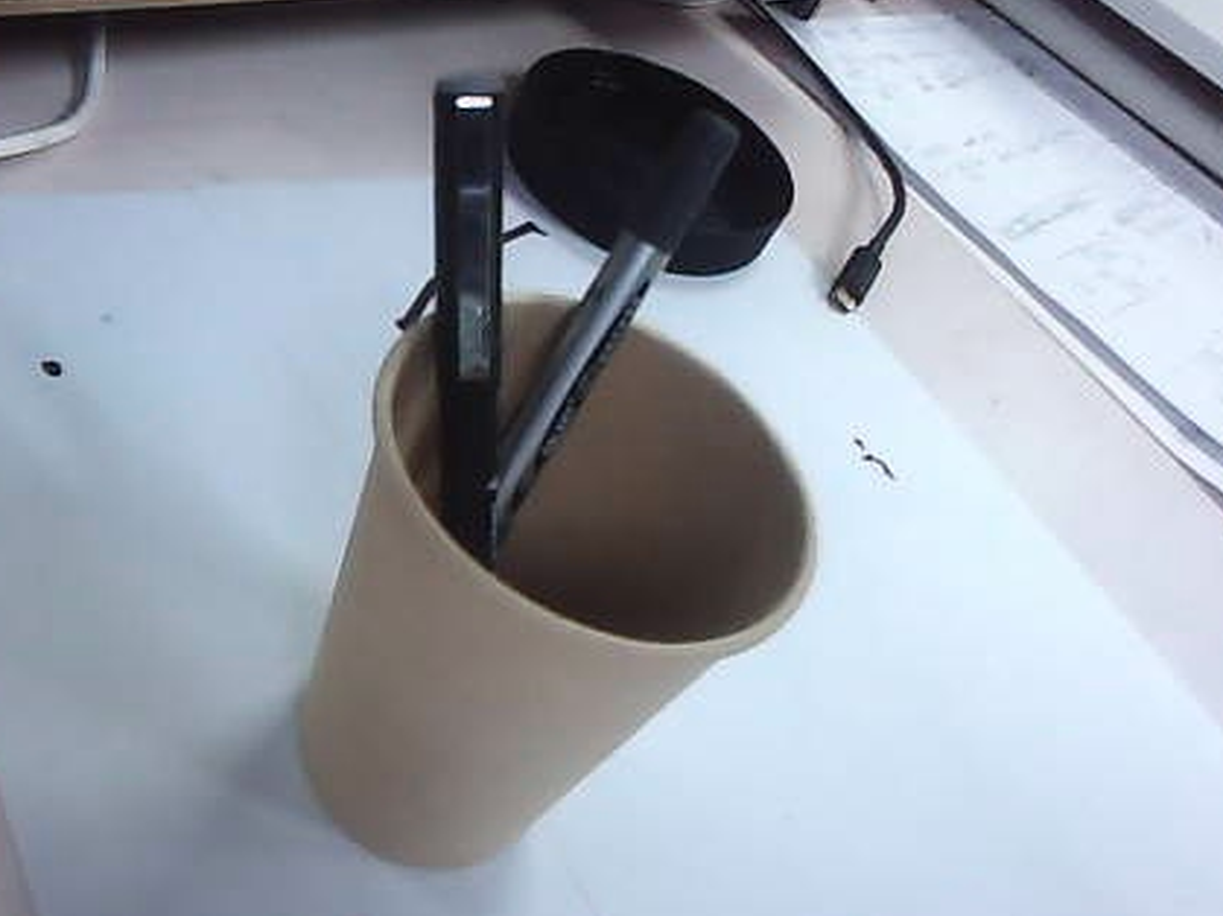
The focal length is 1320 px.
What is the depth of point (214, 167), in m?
0.379
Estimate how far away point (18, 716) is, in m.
0.247
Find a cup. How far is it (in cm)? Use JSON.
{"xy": [468, 692], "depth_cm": 20.4}
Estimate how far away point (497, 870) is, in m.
0.261
